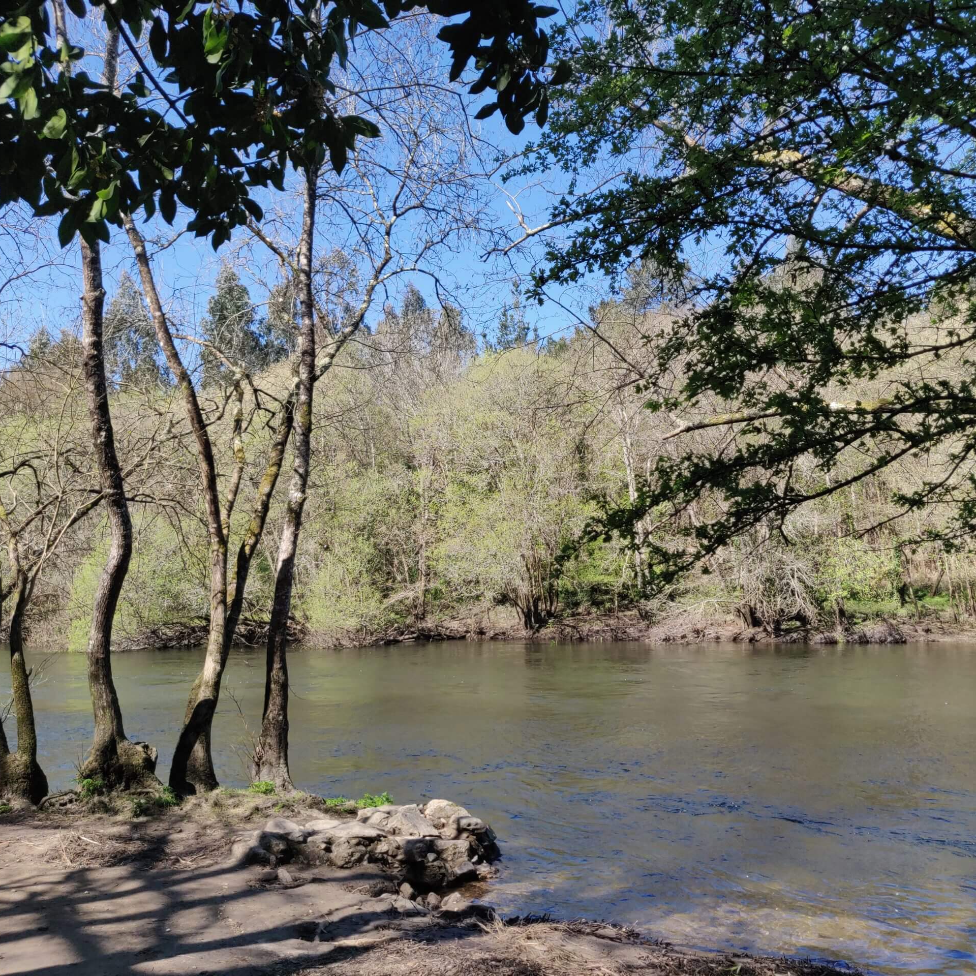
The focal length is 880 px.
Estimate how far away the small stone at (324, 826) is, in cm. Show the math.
Edge pixels: (304, 829), (338, 819)
Actual size ≈ 27.5 cm
Apparent size = √((338 - 304)² + (829 - 819)²) = 35 px
Distance from the camera = focal length × actual size / apparent size = 880 × 27.5 / 35 = 691.4 cm
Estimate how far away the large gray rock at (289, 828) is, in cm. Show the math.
Edge pixels: (267, 822), (307, 838)
Actual size ≈ 32.2 cm
Apparent size = √((307 - 267)² + (838 - 822)²) = 43 px
Distance from the camera = focal length × actual size / apparent size = 880 × 32.2 / 43 = 659.0 cm
